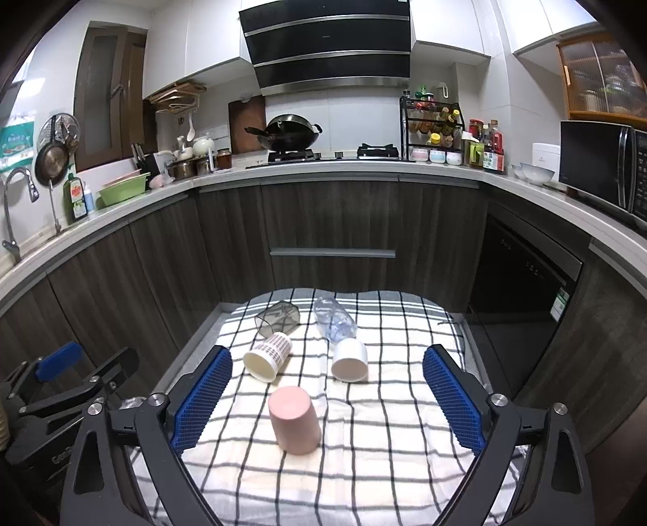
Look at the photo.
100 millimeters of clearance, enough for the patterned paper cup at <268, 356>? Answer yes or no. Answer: yes
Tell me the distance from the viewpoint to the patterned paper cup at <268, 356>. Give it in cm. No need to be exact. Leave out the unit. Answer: 43
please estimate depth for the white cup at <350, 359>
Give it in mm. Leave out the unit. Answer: 419
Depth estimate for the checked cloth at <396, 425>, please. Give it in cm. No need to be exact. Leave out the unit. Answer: 35
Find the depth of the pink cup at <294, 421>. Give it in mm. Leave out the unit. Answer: 277
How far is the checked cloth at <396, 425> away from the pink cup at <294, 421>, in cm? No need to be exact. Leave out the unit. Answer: 19
